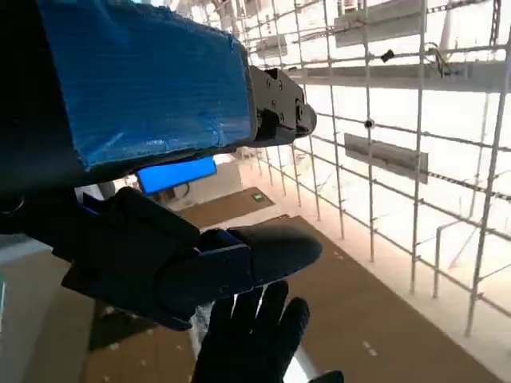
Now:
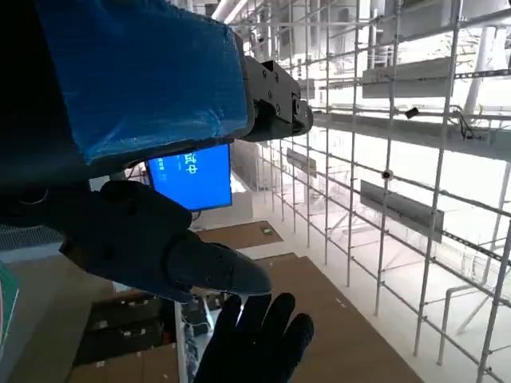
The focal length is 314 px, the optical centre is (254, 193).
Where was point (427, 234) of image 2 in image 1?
[413, 177]
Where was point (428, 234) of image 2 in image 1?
[414, 177]
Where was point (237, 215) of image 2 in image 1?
[226, 185]
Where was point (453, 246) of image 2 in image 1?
[439, 186]
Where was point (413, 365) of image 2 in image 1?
[411, 302]
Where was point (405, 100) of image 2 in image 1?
[379, 44]
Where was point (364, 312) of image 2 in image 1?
[361, 260]
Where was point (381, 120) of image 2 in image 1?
[357, 68]
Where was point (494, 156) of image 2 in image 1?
[473, 90]
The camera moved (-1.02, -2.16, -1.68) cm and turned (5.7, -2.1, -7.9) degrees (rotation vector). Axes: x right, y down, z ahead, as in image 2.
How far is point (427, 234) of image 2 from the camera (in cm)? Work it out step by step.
Match in image 1: (413, 177)
Lens distortion: small
Corrected for the turn = (413, 177) rotated by (-5.7, 2.1, 7.9) degrees = (427, 231)
Disparity in y = 231 − 234 = -3 px, too small to triangulate
Depth by eye ≈ 261.4 cm
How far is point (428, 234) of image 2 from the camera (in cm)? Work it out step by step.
Match in image 1: (414, 177)
Lens distortion: small
Corrected for the turn = (414, 177) rotated by (-5.7, 2.1, 7.9) degrees = (428, 232)
Disparity in y = 232 − 234 = -2 px, too small to triangulate
Depth by eye ≈ 259.9 cm
